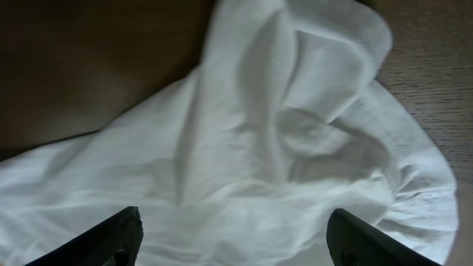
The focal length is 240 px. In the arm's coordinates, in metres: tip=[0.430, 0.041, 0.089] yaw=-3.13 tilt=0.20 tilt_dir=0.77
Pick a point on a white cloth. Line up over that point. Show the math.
White cloth: at (275, 140)
Going straight down, the gripper lands at: (254, 110)
Offset right in the image ≈ 0.018 m
Offset up in the image ≈ -0.025 m
Image right, in the arm's axes = (cos(yaw), sin(yaw)) = (cos(-3.13), sin(-3.13)) = (-1.000, -0.012)
Image up, in the arm's axes = (-sin(yaw), cos(yaw)) = (0.012, -1.000)
Move = offset right × image right + offset up × image up = 0.018 × (-1.000, -0.012) + (-0.025) × (0.012, -1.000) = (-0.018, 0.025) m
New position = tip + move = (0.430, 0.041) + (-0.018, 0.025) = (0.412, 0.066) m
Distance to move = √((-0.018)² + 0.025²) = 0.031 m
Lined up to begin with (within 0.02 m)? 0.031 ≥ 0.02, so no
